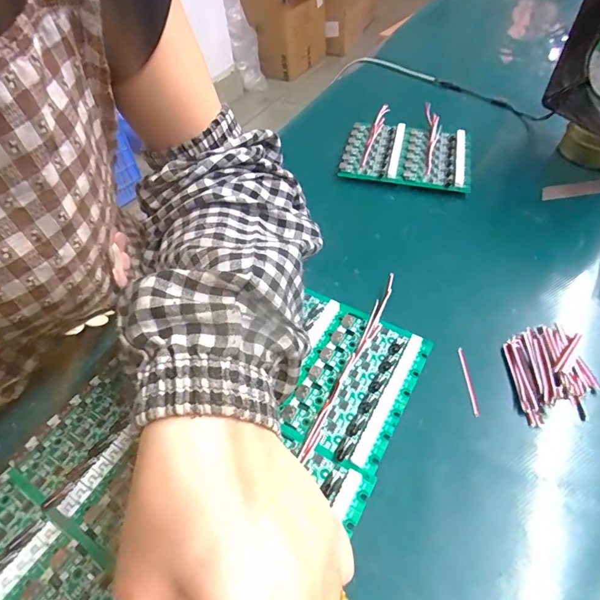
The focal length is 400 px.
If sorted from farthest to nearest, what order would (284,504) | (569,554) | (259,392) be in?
1. (569,554)
2. (259,392)
3. (284,504)

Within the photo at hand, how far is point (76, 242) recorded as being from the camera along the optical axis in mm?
194

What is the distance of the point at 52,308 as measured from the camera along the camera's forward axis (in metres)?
0.20

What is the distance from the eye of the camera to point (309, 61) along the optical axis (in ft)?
7.44

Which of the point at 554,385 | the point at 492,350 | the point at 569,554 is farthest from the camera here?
the point at 492,350

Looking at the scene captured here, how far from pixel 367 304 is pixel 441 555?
0.16 m

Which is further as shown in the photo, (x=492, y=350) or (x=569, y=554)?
(x=492, y=350)

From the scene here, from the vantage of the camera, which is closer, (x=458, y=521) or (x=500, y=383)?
(x=458, y=521)

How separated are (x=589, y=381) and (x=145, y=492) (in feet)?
0.86

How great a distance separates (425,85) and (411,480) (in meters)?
0.49

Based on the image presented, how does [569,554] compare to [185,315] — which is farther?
[569,554]

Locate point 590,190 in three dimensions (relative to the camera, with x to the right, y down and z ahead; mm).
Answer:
(269, -101, 372)

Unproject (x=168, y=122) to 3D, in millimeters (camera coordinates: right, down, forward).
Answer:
(-82, -111, 251)

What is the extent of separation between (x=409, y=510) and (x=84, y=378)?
220 millimetres

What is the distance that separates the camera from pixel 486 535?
20.5 cm

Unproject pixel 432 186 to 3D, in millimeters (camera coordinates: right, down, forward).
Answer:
(126, -107, 380)

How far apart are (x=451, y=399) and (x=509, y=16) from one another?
127.5 centimetres

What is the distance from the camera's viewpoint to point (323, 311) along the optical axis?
294mm

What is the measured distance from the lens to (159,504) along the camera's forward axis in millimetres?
141

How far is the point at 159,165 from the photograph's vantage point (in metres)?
0.28

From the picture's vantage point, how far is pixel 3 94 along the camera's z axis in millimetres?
147

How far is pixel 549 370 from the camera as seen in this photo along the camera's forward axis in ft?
0.82

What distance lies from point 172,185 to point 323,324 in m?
0.14
